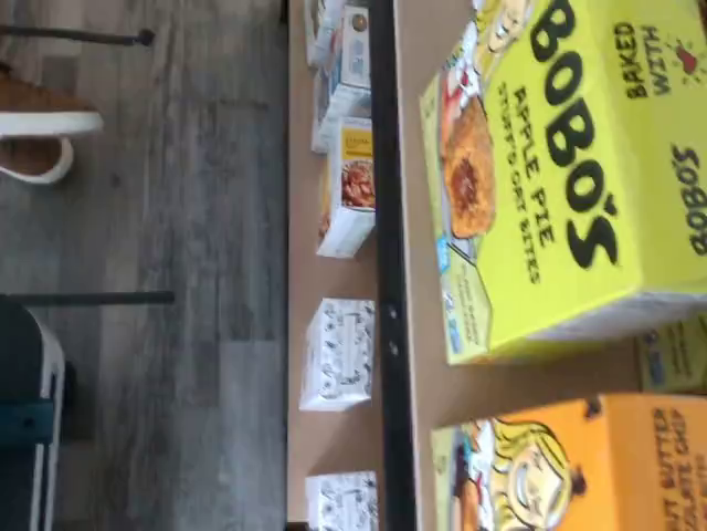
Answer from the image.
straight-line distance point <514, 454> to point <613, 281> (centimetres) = 7
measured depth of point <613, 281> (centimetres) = 21
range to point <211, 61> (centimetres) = 118
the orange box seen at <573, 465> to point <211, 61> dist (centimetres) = 112
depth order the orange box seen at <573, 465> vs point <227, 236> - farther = point <227, 236>
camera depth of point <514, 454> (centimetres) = 23
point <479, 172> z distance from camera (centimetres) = 30
